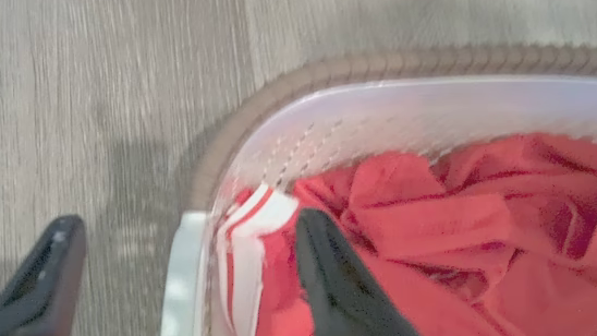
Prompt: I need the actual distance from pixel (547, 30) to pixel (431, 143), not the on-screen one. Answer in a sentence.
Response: I get 18.2 cm.

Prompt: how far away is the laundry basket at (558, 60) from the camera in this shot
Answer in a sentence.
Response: I'd say 23.0 cm.

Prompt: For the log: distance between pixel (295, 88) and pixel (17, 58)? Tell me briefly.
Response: 21.5 cm or so.

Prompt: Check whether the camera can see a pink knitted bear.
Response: no

